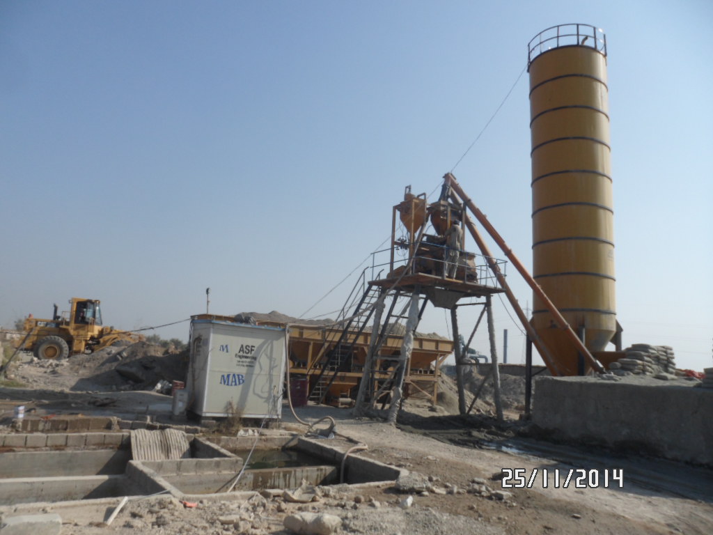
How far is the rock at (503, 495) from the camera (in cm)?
643.3
